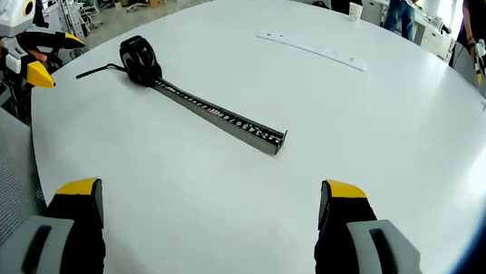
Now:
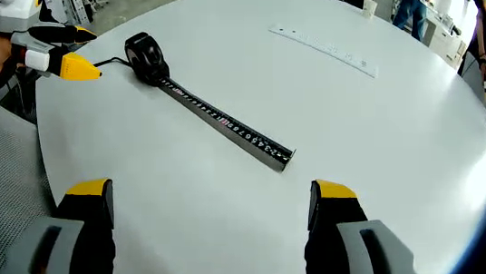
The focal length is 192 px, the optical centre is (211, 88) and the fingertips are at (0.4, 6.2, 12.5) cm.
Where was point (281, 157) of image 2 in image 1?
[273, 140]
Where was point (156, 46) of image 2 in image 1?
[149, 47]
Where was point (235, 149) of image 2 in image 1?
[226, 137]
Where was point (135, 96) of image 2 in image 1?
[128, 97]
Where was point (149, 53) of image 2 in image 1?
[142, 52]
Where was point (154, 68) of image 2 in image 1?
[147, 68]
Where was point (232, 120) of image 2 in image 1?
[222, 110]
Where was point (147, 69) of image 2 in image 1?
[140, 69]
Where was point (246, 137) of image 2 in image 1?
[236, 124]
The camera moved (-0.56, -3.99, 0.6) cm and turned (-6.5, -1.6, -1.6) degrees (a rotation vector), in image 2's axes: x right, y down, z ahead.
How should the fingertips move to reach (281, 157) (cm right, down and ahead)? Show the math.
Match in image 1: (273, 140)
Lens distortion: small
Without the rotation = (273, 140) rotated by (6.5, 1.6, 1.6) degrees = (276, 119)
Disparity in y = 119 - 157 = -38 px
Pixels from centre = 119 - 88 = 31 px
Depth = (focal length · move down - pixels from centre · move ahead) / disparity = (192 · (-3.99) - 31 · 0.6) / (-38) = (-766.08 - 18.6) / (-38) = -784.68 / (-38) = 20.6 cm
Right of the camera ≈ 8.3 cm
Down from the camera ≈ 8.3 cm
From the fingertips = (right, down, depth) - fingertips = (8.3, 8.3, 20.6) - (0.4, 6.2, 12.5) = (7.9, 2.1, 8.1) cm
Is that point where the fingertips would close? no
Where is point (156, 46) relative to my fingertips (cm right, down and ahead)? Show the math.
Match in image 1: (149, 47)
Lens distortion: small
Without the rotation = (149, 47) rotated by (6.5, 1.6, 1.6) degrees = (155, 22)
Disparity in y = 22 - 46 = -24 px
Pixels from centre = 22 - 88 = -66 px
Depth = (focal length · move down - pixels from centre · move ahead) / disparity = (192 · (-3.99) - (-66) · 0.6) / (-24) = (-766.08 - (-39.6)) / (-24) = -726.48 / (-24) = 30.3 cm
Right of the camera ≈ -9.1 cm
Down from the camera ≈ -6.8 cm
From the fingertips = (right, down, depth) - fingertips = (-9.1, -6.8, 30.3) - (0.4, 6.2, 12.5) = (-9.5, -13.0, 17.8) cm
Is that point where the fingertips would close? no
